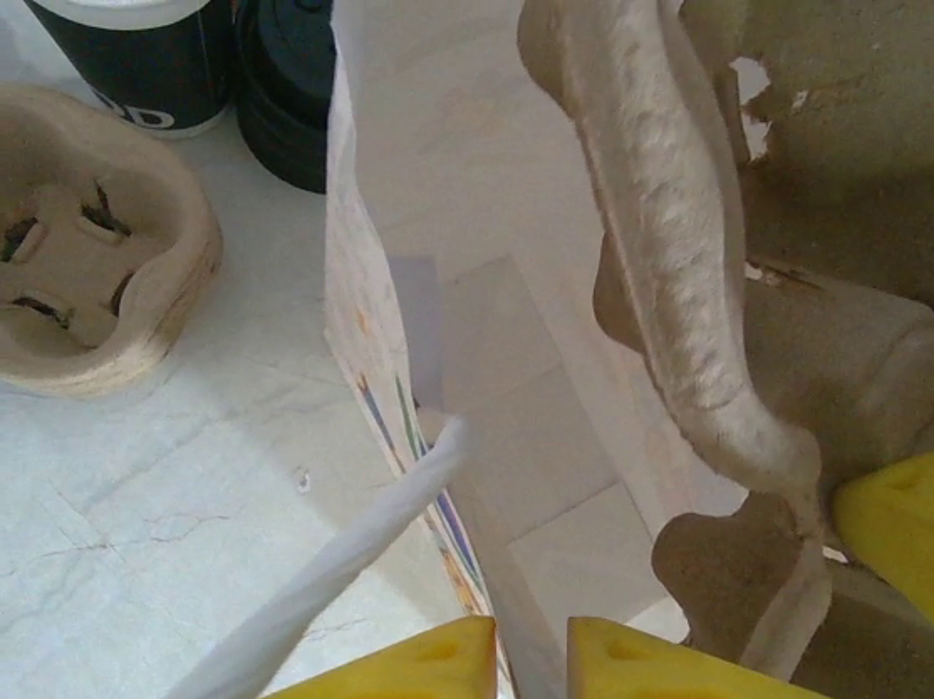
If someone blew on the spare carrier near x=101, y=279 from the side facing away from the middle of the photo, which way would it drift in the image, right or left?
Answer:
right
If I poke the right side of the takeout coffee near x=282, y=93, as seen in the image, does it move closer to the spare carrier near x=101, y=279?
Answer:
yes
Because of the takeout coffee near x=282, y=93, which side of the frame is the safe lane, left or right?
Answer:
right
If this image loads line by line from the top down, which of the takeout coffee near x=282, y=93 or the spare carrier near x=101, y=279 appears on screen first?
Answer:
the takeout coffee
